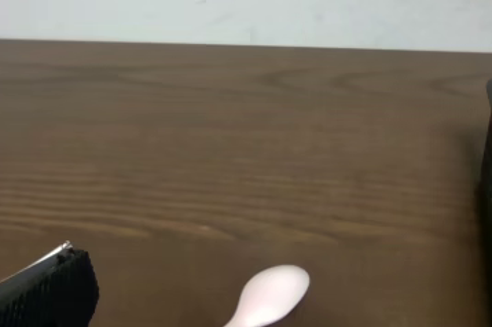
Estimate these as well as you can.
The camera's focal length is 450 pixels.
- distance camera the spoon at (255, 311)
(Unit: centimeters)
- 26.4 cm
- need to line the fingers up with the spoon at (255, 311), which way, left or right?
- Left
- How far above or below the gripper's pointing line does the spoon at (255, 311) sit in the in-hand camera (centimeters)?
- Down 14.8 cm
